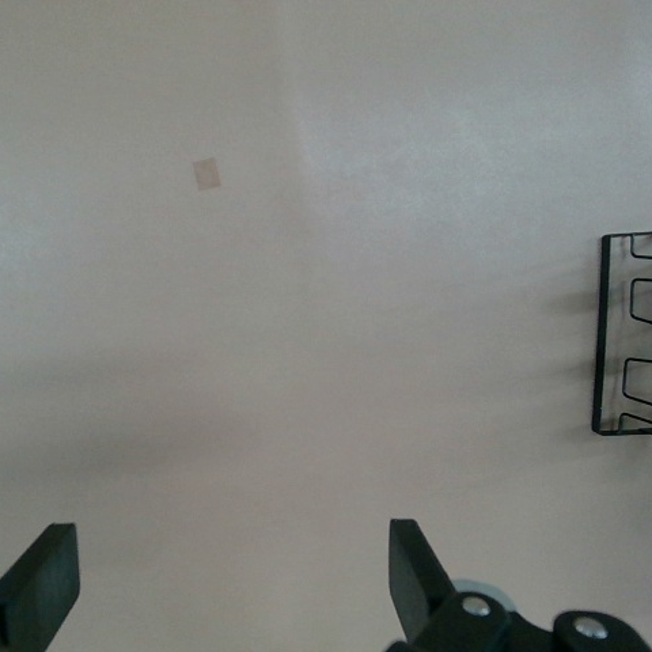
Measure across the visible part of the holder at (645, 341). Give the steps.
True size ~ 22.9 cm
Opposite edges: (645, 232), (645, 433)
Size in pixels = 433 - 232 = 201 px
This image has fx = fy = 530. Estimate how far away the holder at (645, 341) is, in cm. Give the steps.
Distance from the camera = focal length * true size / size in pixels = 530 * 22.9 / 201 = 60.4 cm
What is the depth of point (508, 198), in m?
0.563
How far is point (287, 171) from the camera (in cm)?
55.3
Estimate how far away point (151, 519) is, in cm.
60.7
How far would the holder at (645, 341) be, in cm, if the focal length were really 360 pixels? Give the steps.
Distance from the camera = focal length * true size / size in pixels = 360 * 22.9 / 201 = 41.0 cm
